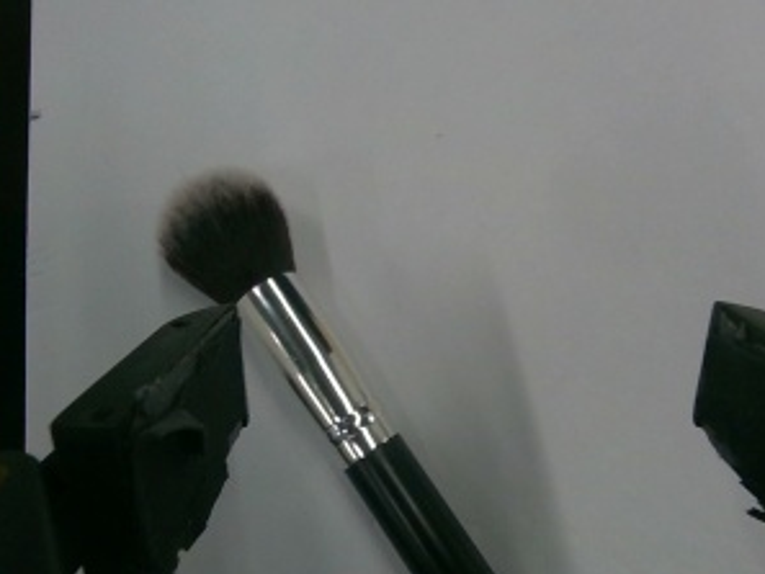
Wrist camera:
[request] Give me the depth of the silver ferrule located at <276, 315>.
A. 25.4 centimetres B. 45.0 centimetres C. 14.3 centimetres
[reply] C
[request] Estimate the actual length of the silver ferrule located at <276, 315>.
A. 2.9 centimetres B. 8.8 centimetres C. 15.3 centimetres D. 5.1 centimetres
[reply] D
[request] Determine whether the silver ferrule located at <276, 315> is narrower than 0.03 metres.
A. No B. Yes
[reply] B
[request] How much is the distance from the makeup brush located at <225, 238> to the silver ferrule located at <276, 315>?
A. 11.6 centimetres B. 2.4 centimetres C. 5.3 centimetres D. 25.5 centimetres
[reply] B
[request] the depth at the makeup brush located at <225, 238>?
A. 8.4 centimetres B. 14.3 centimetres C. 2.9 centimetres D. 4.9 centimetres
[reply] B
